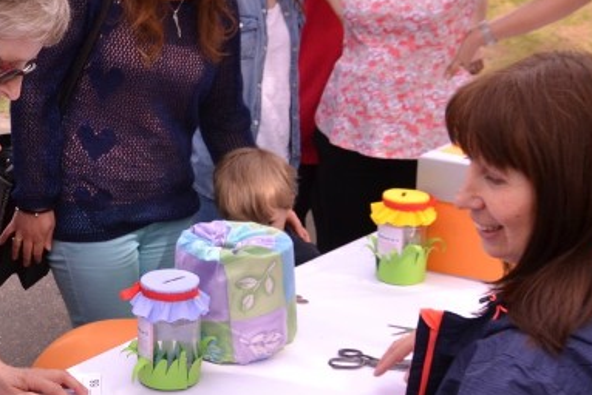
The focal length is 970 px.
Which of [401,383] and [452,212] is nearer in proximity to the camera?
[401,383]

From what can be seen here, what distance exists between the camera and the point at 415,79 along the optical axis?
9.51ft

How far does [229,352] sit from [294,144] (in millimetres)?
1263

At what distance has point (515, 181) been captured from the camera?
4.19ft

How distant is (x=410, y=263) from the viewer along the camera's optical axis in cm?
222

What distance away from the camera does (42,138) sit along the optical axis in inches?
90.4

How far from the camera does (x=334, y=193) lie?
10.0 feet

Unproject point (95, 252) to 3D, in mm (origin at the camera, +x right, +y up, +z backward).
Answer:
(-498, -136, -2358)

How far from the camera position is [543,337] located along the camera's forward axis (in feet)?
3.94

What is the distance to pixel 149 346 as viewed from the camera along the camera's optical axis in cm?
169

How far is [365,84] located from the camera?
292 centimetres

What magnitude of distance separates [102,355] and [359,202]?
1343 millimetres

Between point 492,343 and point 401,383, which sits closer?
point 492,343

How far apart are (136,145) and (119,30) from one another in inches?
10.9

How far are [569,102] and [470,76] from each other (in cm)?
195

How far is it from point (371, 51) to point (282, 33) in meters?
0.28

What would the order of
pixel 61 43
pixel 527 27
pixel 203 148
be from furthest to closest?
pixel 527 27
pixel 203 148
pixel 61 43

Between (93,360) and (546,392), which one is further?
(93,360)

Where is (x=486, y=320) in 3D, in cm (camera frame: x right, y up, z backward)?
(26, -17, -137)

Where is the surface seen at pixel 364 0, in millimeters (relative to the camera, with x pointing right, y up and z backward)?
(195, 576, -2892)

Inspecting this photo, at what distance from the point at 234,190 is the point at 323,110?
0.71m

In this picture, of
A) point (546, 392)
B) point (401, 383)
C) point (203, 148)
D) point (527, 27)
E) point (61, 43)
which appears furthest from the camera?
point (527, 27)

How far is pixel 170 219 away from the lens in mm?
2420
